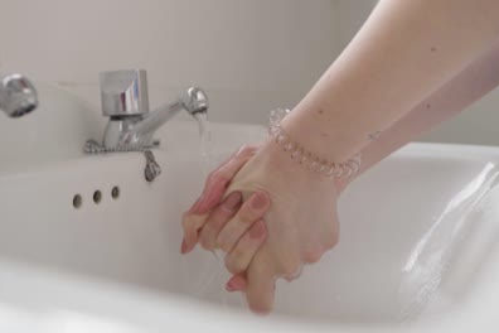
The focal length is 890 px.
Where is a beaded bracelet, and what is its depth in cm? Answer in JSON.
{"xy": [308, 154], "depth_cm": 63.7}
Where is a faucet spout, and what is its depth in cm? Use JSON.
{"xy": [173, 109], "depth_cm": 79.4}
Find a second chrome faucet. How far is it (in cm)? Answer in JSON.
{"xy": [136, 110], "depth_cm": 80.7}
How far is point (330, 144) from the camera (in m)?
0.622
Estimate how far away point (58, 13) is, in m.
0.843
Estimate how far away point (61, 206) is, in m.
0.692
